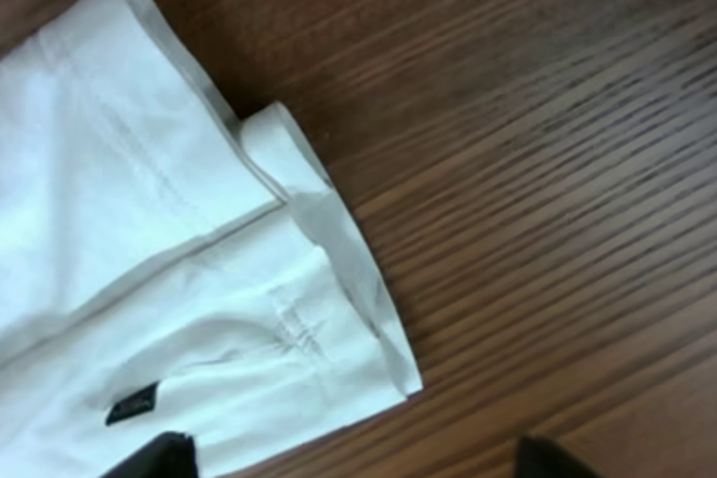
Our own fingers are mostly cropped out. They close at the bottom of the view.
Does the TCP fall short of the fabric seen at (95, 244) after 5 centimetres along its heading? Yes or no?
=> yes
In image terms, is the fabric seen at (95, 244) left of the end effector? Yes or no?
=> yes
